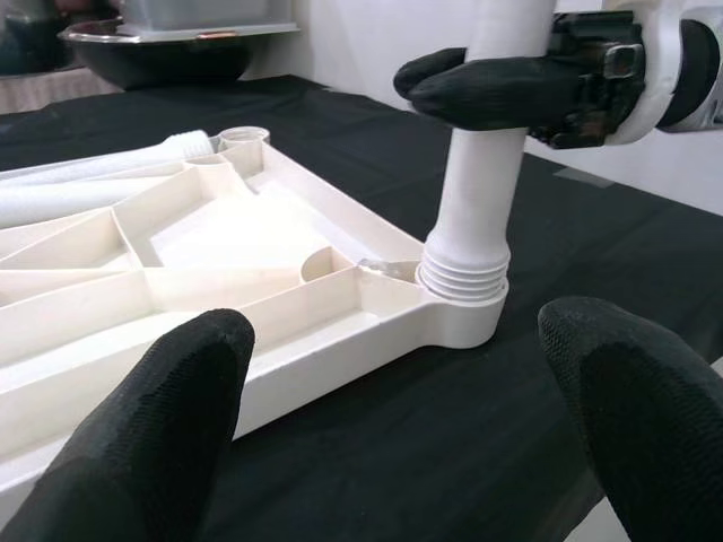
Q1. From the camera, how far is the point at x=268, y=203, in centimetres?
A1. 39.8 cm

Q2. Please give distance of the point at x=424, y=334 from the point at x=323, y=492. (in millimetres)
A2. 99 mm

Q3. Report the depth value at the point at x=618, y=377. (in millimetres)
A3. 73 mm

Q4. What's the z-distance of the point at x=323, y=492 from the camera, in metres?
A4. 0.188 m

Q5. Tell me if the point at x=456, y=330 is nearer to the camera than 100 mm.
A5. no

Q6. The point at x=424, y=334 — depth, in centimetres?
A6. 25.1 cm

